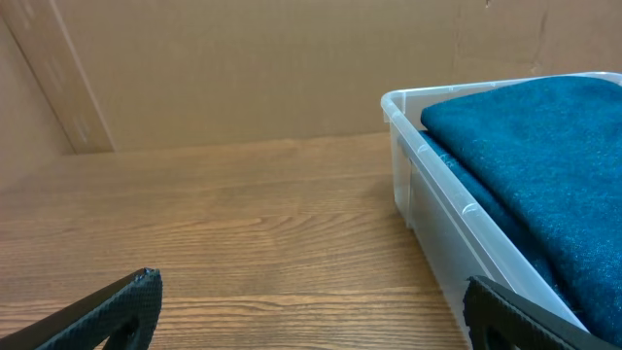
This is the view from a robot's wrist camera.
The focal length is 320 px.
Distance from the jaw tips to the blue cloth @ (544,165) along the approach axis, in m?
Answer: 0.124 metres
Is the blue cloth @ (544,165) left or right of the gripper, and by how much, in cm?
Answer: 15.8 centimetres to the right
